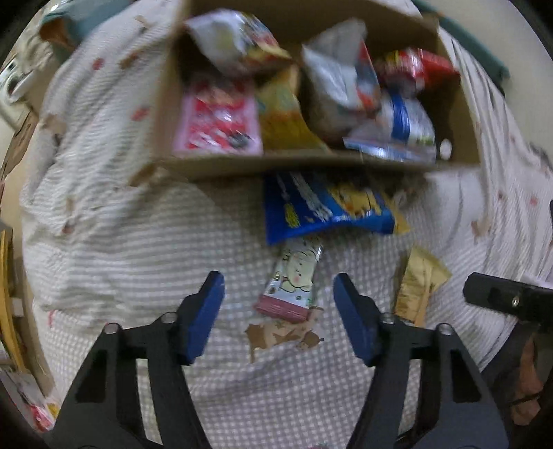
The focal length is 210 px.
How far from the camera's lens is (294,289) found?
153mm

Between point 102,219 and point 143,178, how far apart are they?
0.177ft

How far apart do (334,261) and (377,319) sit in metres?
0.100

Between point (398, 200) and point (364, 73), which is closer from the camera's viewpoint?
point (364, 73)

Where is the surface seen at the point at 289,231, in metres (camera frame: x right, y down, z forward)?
(0.007, 0.006, 0.132)

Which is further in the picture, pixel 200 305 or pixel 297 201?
pixel 297 201

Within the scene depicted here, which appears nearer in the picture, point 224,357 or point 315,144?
point 224,357

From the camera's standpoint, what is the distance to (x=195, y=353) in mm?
63

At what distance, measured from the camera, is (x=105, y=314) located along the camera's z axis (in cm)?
13.0

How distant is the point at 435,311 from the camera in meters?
0.164

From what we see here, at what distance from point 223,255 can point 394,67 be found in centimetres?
22.8

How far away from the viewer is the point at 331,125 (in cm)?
15.4

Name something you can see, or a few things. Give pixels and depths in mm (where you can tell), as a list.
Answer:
- yellow packet (419, 282): 154 mm
- slim pink-ended snack bar (294, 279): 155 mm
- blue bag (324, 207): 138 mm
- cardboard box (213, 166)

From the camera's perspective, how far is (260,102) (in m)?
0.148

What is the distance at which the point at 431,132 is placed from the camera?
0.152 meters

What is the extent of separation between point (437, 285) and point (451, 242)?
0.072 m

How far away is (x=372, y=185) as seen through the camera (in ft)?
0.510

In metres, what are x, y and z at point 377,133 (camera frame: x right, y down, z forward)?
(0.086, -0.077, 0.159)
